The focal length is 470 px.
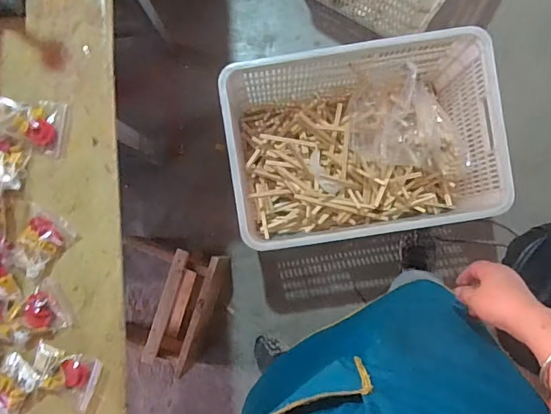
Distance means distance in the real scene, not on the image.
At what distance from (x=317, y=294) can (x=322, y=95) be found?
1.888ft

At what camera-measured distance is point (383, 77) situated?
47.97 inches

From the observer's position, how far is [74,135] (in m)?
0.64

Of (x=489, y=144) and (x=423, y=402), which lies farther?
(x=489, y=144)

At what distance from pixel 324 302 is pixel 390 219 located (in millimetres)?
318

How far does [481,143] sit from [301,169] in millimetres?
457

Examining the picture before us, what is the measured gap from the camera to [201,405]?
136.2cm

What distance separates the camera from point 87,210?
63.4 cm

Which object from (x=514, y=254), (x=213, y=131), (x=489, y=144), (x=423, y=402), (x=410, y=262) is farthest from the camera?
(x=213, y=131)

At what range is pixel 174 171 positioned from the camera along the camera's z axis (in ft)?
4.71

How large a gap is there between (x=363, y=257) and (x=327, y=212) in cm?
19.8

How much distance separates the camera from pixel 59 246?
0.62 m

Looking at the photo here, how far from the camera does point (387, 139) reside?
1.23 meters

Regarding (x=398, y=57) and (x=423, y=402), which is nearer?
(x=423, y=402)

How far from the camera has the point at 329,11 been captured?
4.603 ft

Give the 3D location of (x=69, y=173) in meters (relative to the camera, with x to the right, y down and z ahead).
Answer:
(-0.280, -0.044, 0.639)

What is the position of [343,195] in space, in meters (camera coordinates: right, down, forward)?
(0.187, -0.029, 1.283)

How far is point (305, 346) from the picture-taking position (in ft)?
2.82

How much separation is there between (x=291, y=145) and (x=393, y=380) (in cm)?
90.2

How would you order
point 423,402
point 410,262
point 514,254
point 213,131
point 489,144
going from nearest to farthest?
point 423,402 → point 514,254 → point 489,144 → point 410,262 → point 213,131

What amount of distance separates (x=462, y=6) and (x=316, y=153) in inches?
24.97

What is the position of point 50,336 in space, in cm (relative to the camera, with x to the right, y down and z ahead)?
(-30.2, 17.5, 61.9)

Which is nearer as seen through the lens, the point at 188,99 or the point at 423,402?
the point at 423,402
